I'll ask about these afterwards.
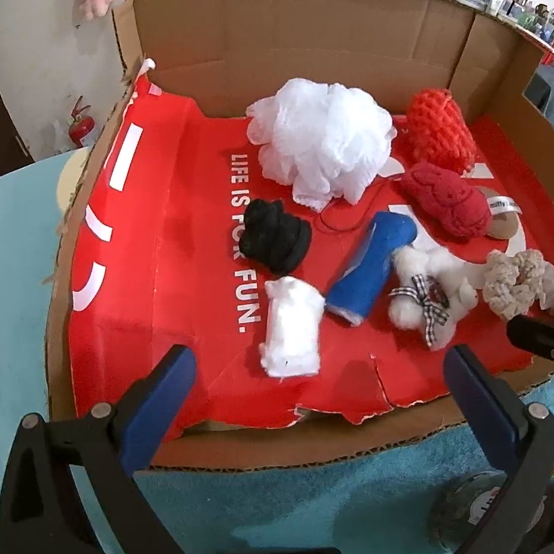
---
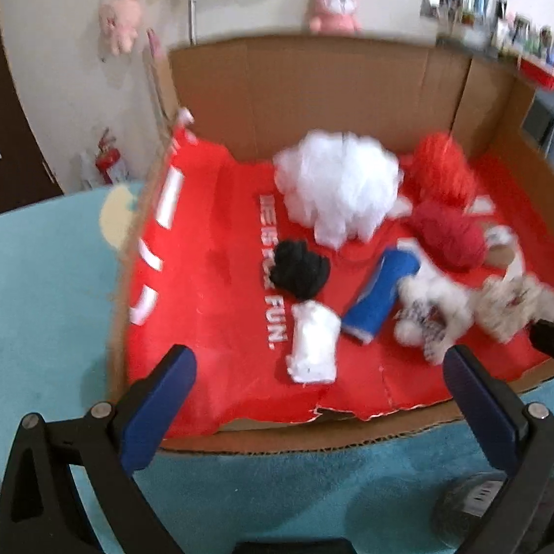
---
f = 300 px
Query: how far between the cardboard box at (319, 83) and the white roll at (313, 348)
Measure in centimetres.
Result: 22.2 centimetres
